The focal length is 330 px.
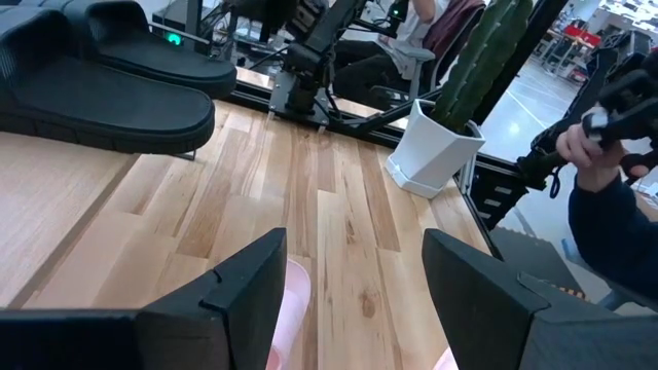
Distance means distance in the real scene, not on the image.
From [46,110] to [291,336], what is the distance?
10.04 inches

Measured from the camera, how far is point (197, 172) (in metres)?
0.49

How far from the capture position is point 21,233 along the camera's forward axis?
0.19 meters

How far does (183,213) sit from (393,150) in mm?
483

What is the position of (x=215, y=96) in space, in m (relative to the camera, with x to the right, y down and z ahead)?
(-0.133, -0.105, 0.381)

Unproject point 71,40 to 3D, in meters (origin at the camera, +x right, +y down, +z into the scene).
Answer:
(-0.229, -0.130, 0.291)

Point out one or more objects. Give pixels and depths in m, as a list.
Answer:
- person [607,154]: 0.466 m

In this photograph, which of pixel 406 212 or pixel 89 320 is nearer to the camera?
pixel 89 320

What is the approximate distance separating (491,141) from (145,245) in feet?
11.30

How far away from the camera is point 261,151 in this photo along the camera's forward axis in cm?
58.7

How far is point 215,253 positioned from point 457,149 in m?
0.42

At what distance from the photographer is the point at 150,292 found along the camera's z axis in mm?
339

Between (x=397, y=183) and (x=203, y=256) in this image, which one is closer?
(x=203, y=256)

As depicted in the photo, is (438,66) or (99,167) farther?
(438,66)

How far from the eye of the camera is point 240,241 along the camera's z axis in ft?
1.40

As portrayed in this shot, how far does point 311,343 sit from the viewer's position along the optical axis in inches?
13.96

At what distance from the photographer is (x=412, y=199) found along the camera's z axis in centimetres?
63.3

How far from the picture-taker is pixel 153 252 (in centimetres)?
37.3
